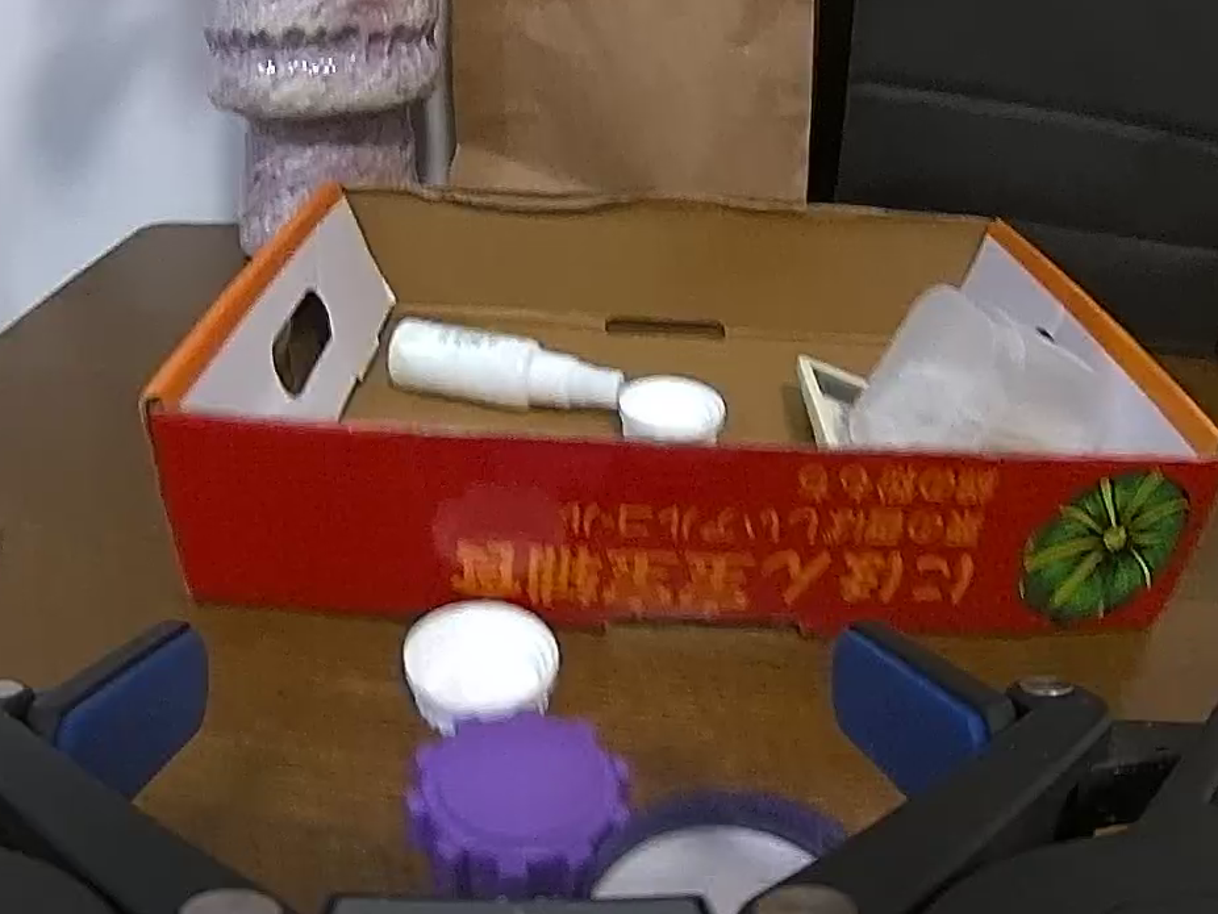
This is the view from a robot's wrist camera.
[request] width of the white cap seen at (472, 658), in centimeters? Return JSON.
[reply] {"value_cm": 4.2}
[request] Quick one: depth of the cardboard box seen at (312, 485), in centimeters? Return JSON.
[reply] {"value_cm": 26.9}
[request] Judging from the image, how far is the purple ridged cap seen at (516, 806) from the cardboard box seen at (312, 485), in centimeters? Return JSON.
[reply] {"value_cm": 10.6}
